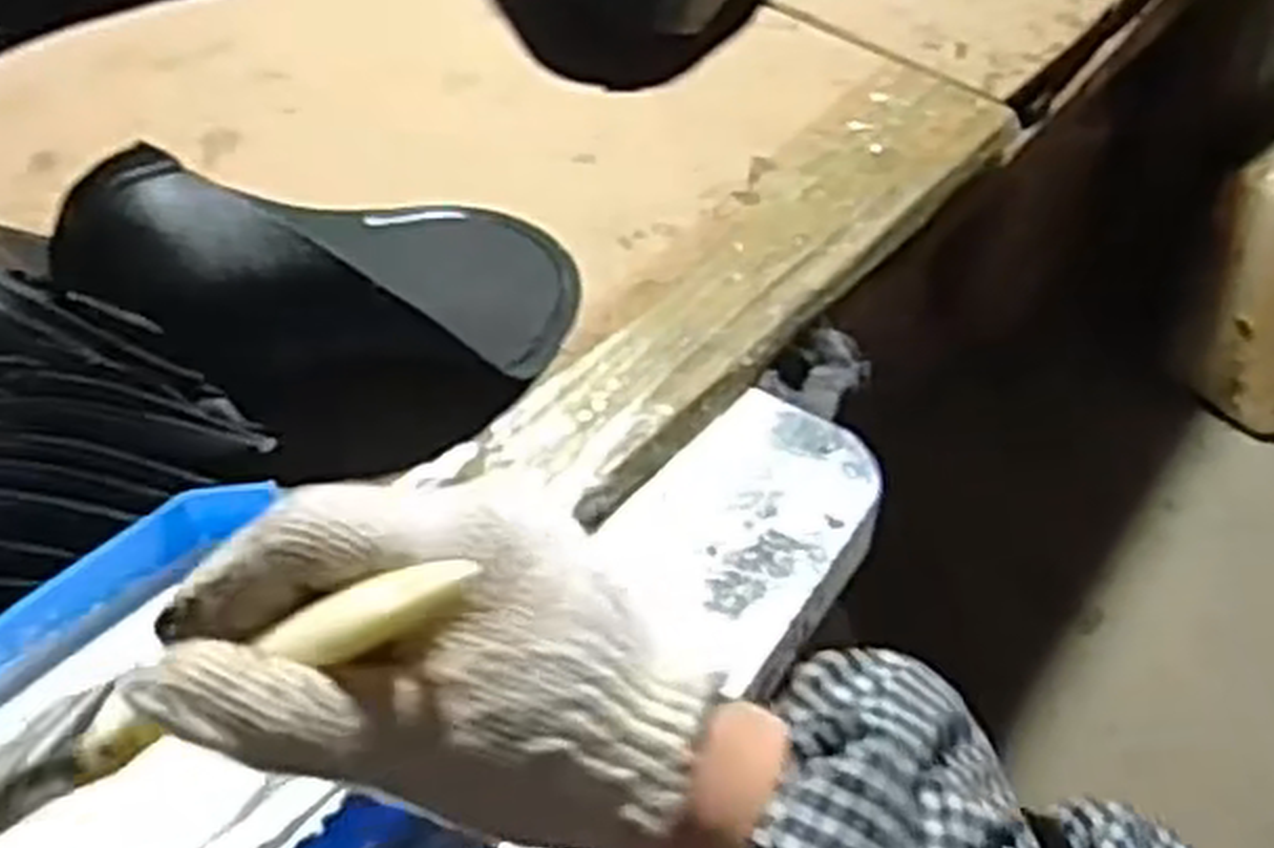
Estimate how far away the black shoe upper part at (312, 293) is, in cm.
63.4
